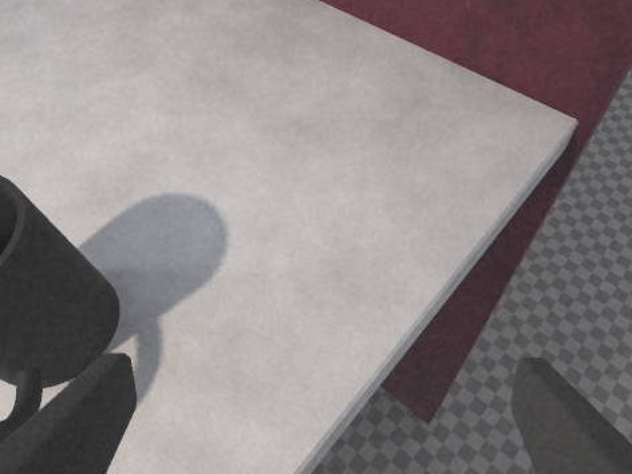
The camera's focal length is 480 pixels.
State the lateral offset of the mug at (8, 307) with respect to the gripper tips. Tell me briefly.
=> 12.2 centimetres to the left.
Which gripper-frame move puts the fingers right at pixel (384, 135)? Tell me briefly.
=> I'd say 3.6 centimetres to the right, 2.5 centimetres up and 22.0 centimetres forward.
How far is pixel (335, 276) from the end effector fingertips? Tell me briefly.
=> Roughly 14.2 centimetres.
Need depth of the mug at (8, 307) from the camera. Tell me briefly.
=> It's roughly 18.4 centimetres from the lens.
